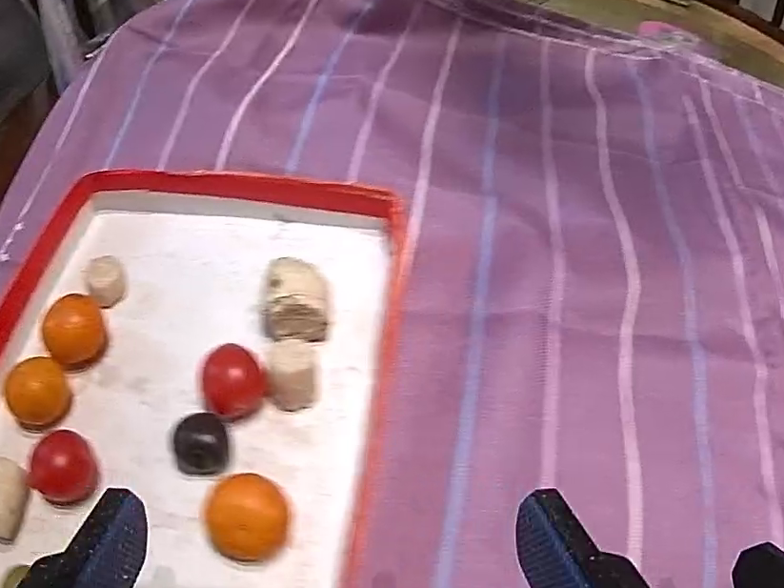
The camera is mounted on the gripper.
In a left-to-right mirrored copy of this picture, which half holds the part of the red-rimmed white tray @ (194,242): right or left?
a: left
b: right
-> b
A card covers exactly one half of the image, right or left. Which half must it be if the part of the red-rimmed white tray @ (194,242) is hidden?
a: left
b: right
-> a
